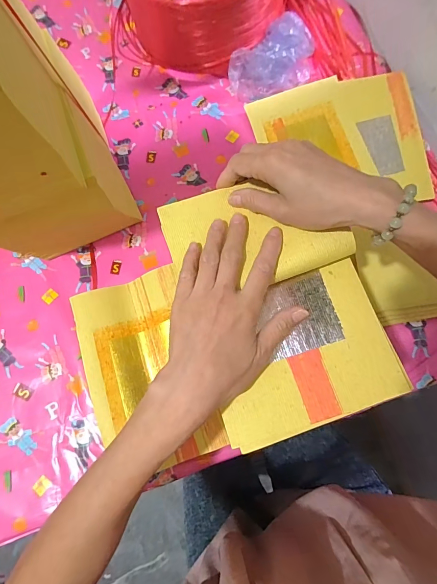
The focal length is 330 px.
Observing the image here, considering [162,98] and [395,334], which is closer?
[395,334]

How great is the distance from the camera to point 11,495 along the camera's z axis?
0.437 metres

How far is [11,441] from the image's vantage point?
453 millimetres

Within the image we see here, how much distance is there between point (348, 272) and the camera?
31.3 cm

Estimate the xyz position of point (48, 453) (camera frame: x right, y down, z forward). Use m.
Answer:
(-0.230, 0.218, 0.450)

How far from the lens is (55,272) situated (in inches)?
20.22

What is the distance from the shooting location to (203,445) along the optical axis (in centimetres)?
38.3

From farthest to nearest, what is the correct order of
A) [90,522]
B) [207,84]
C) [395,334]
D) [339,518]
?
[207,84], [395,334], [339,518], [90,522]

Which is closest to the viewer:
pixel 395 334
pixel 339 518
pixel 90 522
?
pixel 90 522

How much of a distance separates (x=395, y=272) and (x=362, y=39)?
46.3 cm

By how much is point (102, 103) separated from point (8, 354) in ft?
1.471

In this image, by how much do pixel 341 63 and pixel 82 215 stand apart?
496 mm

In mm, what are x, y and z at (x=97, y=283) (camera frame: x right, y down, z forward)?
(-185, -14, 507)

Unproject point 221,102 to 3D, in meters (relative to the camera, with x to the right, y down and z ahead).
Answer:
(0.005, -0.335, 0.585)

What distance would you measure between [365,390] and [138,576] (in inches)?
46.52

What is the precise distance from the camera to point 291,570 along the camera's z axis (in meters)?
0.294

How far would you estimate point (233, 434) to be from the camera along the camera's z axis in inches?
11.17

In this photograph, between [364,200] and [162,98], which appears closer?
[364,200]

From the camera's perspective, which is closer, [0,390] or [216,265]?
[216,265]

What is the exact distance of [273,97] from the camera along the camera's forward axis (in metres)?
0.557

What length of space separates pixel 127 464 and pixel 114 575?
43.99 inches

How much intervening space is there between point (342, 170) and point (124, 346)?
31.1cm

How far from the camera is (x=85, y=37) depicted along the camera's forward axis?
2.035 ft
